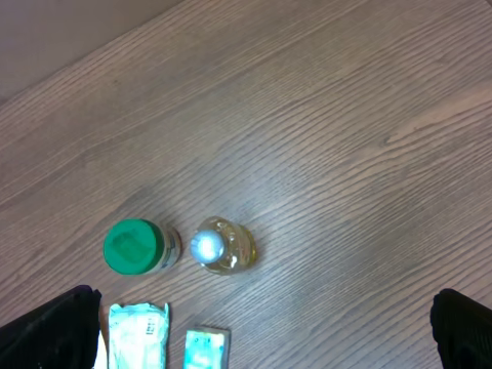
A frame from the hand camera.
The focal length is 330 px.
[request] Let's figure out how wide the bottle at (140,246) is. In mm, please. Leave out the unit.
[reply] 62
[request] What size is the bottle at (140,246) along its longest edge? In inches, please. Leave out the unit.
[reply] 3.6
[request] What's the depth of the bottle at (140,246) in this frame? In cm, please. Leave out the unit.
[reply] 38.6
